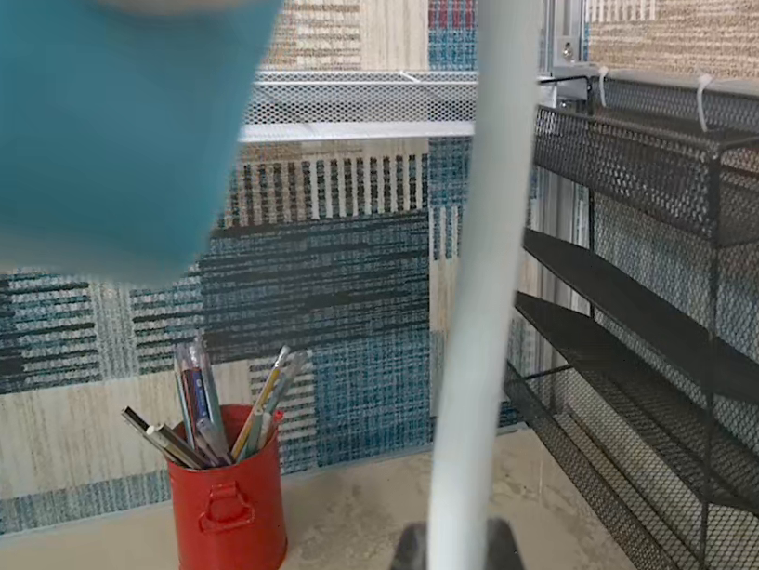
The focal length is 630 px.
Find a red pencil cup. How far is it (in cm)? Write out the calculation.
Pixel: (230, 499)
Endpoints: (173, 510), (282, 504)
Span in the image = √((282 - 173)² + (510 - 504)²) = 109 px
Real span ≈ 8.6 cm
Depth = focal length × real span / span in the image = 630 × 8.6 / 109 = 49.7 cm
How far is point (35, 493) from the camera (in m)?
0.661
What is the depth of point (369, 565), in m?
0.557
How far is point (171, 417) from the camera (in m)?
0.687
